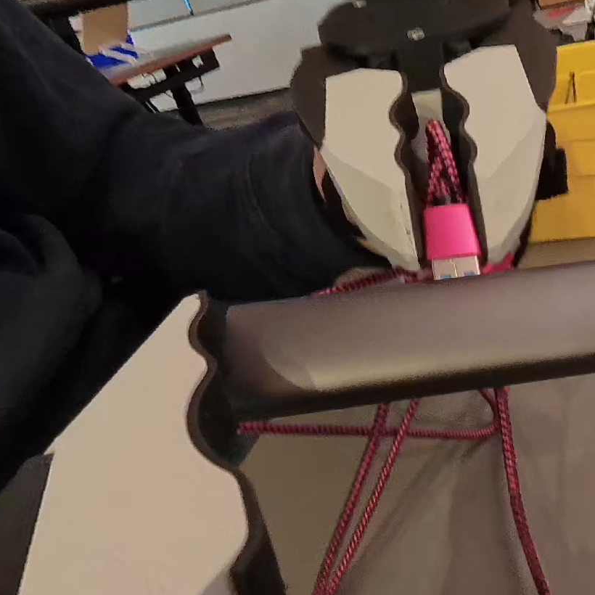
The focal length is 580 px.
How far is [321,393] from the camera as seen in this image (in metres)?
0.132

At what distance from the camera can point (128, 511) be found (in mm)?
82

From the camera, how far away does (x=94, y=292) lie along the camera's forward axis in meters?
0.394

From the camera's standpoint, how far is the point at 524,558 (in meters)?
0.210

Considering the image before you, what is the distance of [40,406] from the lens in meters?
0.339

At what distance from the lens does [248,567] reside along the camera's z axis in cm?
7.1
